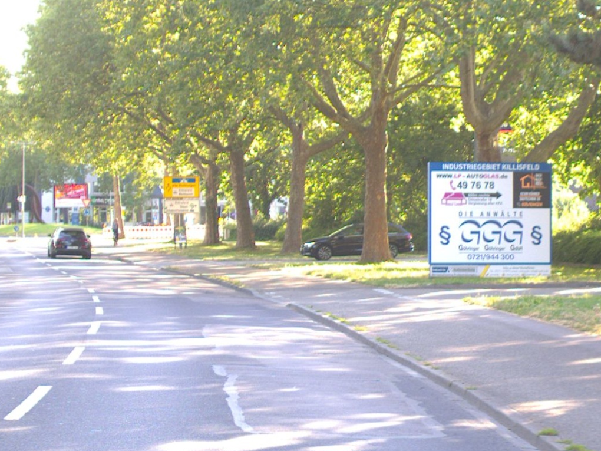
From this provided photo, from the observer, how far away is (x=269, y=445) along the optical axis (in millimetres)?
13940

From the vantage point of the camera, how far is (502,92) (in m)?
54.2

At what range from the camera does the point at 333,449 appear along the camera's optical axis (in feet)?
46.0

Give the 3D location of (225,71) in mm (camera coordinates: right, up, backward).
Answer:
(-2331, 4779, -63331)

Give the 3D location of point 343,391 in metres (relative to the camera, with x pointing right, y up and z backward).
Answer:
(0.40, -1.54, -18.79)

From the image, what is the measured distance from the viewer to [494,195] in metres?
49.7

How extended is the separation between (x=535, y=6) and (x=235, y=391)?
27261 millimetres

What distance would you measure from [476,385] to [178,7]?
48583 mm

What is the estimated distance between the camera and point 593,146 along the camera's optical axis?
6585 centimetres

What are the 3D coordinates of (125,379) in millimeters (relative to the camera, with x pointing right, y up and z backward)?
(-1696, -1483, -19535)

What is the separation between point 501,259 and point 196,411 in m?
33.7

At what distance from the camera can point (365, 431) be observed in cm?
1505

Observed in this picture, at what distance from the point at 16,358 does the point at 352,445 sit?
9.34 metres

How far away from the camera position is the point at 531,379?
20.1m

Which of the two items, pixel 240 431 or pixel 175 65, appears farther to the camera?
pixel 175 65

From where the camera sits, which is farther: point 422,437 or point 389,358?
point 389,358

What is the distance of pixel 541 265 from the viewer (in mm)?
49790

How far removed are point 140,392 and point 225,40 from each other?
4608 cm

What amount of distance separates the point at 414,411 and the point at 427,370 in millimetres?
5990

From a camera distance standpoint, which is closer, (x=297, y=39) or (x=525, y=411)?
(x=525, y=411)

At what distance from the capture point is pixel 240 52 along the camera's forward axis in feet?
210

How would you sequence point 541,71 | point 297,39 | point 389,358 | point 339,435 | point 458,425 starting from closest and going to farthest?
point 339,435
point 458,425
point 389,358
point 541,71
point 297,39

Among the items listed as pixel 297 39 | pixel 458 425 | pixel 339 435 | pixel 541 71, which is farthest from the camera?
pixel 297 39
